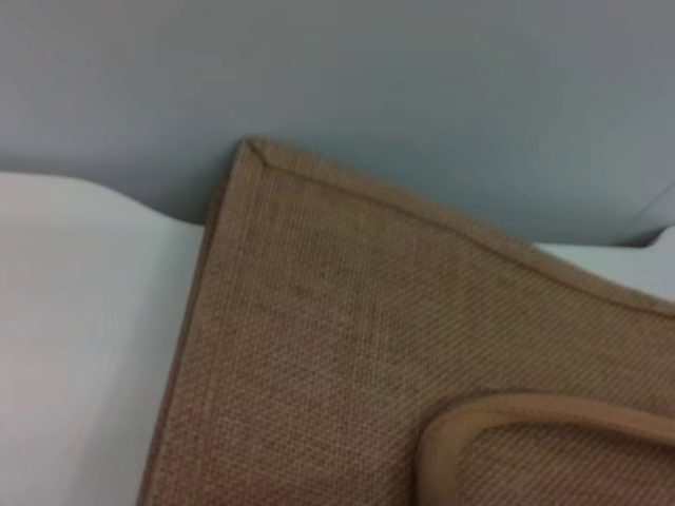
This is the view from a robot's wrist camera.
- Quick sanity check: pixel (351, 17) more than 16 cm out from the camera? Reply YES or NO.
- YES
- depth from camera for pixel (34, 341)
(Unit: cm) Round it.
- approximately 27 cm
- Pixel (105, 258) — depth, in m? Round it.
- approximately 0.30 m
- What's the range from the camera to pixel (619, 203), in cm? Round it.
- approximately 42 cm
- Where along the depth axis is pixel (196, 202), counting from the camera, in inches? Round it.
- approximately 15 in
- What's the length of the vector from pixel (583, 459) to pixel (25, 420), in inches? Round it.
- approximately 10 in
